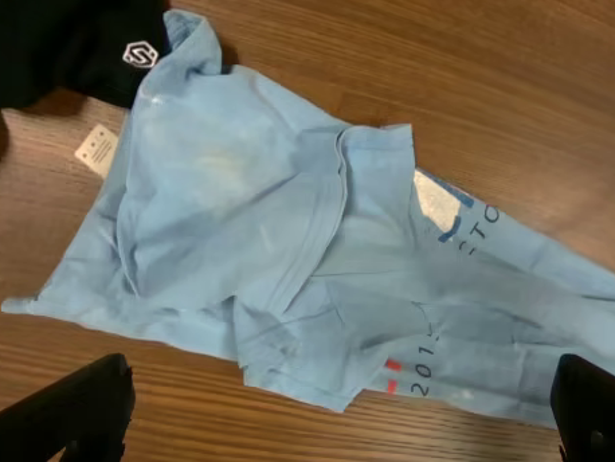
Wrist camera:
| the black garment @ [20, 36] lateral offset from the fingertips | left by 0.170 m |
| the small white logo L/R of the fingertips | left |
| Wrist-cam up/down from the tool axis toward the black garment | up |
| gripper line to the small white logo, vertical (wrist cam) | up by 0.047 m |
| remaining stroke from fingertips to the small white logo | 0.202 m |
